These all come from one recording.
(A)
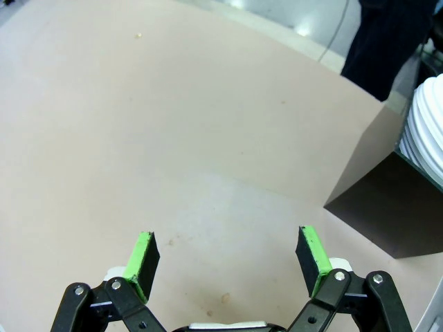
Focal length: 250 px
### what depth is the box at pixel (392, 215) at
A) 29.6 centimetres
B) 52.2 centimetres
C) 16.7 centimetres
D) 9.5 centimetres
C

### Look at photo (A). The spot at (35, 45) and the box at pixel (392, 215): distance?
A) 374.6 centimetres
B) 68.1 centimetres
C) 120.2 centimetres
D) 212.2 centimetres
B

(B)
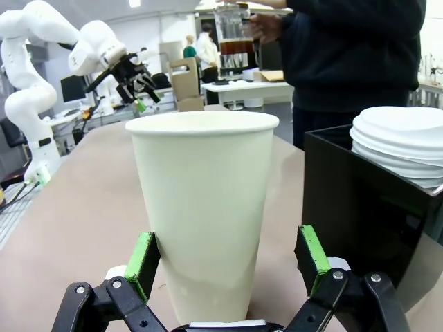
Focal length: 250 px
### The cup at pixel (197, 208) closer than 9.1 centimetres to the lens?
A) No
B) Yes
A

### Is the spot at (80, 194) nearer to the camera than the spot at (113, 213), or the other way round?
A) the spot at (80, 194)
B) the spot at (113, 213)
B

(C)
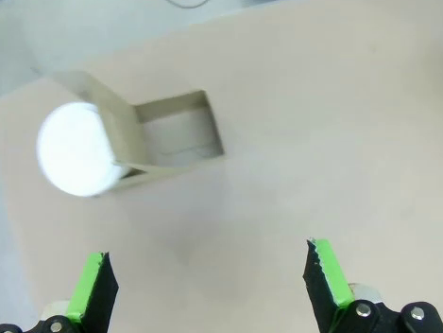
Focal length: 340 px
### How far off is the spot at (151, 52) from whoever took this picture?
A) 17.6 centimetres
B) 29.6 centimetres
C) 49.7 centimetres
C

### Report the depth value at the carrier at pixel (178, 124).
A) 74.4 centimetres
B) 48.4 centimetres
B

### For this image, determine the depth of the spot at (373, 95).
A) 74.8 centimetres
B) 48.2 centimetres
B

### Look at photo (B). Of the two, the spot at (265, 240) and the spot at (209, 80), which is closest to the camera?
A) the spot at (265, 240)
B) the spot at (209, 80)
A

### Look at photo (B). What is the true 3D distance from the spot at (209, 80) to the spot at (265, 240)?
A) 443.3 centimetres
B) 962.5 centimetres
A

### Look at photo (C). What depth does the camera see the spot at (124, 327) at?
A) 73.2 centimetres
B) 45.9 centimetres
B

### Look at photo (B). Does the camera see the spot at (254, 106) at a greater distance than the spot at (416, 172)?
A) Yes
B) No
A

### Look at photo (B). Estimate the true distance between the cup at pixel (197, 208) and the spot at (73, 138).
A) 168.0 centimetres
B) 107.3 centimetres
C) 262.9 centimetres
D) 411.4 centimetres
C

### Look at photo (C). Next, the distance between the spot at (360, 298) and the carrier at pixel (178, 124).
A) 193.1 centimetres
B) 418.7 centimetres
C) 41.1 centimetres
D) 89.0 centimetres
C

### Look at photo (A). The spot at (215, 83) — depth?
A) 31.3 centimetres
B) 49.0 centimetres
A

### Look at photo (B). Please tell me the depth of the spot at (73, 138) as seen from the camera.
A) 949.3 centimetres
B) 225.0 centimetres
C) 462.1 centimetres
B

